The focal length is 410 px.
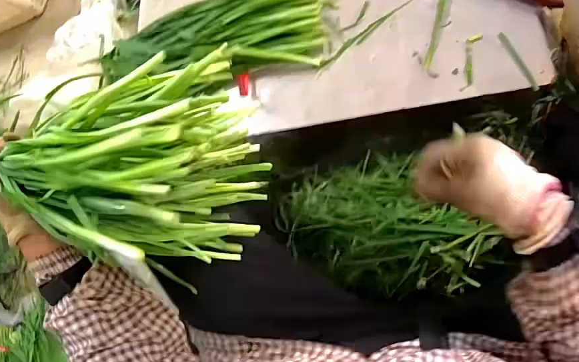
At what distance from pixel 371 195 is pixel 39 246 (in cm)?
45.8

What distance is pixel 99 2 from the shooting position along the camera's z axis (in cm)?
81.4

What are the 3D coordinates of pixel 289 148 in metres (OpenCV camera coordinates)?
(0.001, -0.059, 0.736)

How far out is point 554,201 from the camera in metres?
0.287

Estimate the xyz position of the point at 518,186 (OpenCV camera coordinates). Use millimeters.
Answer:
(187, 8, 297)

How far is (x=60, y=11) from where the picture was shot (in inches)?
54.96

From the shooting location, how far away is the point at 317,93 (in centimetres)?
56.2

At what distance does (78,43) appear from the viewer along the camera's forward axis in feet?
2.644

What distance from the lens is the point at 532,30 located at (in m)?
0.458

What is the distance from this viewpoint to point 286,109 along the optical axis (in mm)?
568

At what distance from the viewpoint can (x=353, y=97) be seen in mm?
543

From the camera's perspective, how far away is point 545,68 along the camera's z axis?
0.454 metres

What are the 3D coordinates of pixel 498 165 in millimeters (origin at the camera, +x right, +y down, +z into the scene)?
(177, -10, 313)
